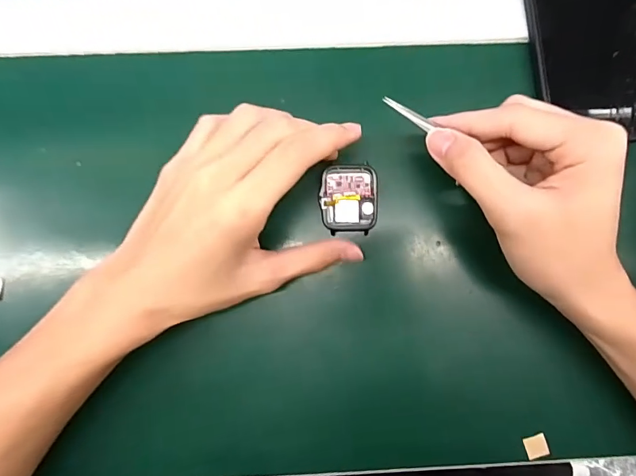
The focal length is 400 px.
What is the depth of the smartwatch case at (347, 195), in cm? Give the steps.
Endpoints: (349, 165), (348, 232)
Real span ≈ 4.5 cm
Span in pixels = √((349 - 348)² + (232 - 165)²) = 67 px
Depth = focal length × real span / span in pixels = 400 × 4.5 / 67 = 26.9 cm
